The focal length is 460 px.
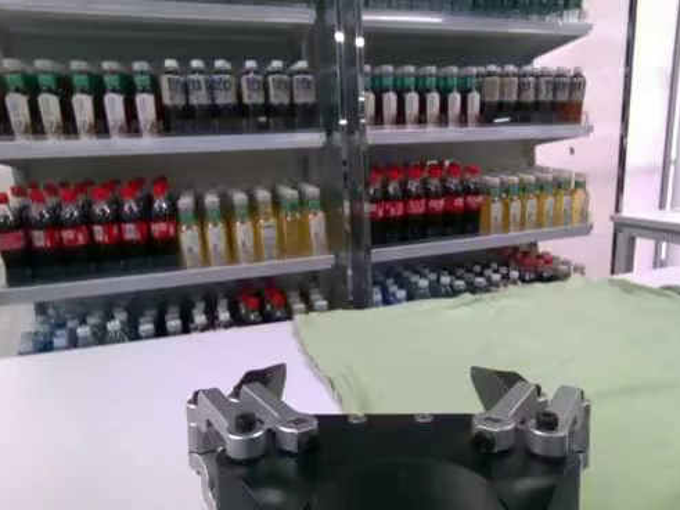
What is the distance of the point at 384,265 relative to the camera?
5.435ft

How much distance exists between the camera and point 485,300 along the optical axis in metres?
0.686

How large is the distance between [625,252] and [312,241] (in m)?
1.024

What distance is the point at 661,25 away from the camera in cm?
227.8

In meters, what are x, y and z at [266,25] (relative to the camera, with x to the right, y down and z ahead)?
(-0.202, -0.634, 1.278)

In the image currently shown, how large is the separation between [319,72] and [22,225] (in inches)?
34.06

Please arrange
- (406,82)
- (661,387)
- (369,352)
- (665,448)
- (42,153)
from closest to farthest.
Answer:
(665,448), (661,387), (369,352), (42,153), (406,82)

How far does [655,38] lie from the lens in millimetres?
2282

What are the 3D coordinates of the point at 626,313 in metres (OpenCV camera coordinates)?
(0.395, 0.081, 0.611)

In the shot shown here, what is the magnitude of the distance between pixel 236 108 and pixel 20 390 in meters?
0.972

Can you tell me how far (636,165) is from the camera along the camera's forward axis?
2.391 m

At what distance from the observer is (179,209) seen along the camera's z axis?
1.256 metres

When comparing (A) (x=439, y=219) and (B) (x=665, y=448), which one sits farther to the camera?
(A) (x=439, y=219)

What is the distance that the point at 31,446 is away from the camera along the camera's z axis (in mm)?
392

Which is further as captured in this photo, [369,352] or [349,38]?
[349,38]

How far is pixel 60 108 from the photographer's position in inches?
45.74

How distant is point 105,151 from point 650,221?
5.114 ft
